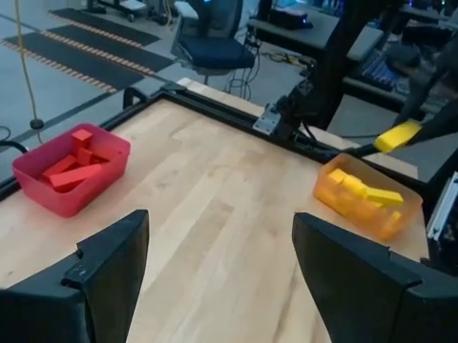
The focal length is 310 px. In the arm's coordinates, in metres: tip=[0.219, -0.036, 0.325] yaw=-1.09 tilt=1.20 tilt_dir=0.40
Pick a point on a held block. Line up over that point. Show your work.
Held block: at (400, 135)
Spot straight below the gripper: below the image
Error right in the image ≈ 0.300 m
Error up in the image ≈ 0.282 m
Image right, in the arm's axes = (cos(yaw), sin(yaw)) = (cos(-1.09), sin(-1.09)) = (0.462, -0.887)
Image up, in the arm's axes = (-sin(yaw), cos(yaw)) = (0.887, 0.462)
Move = error right * image right + error up * image up = 0.300 * (0.462, -0.887) + 0.282 * (0.887, 0.462) = (0.389, -0.136) m
Goal = tip + move = (0.219, -0.036) + (0.389, -0.136) = (0.608, -0.172) m
Distance to move = sqrt(0.389^2 + (-0.136)^2) = 0.412 m
Lined up before moving (within 0.02 m)? 0.412 >= 0.02, so no
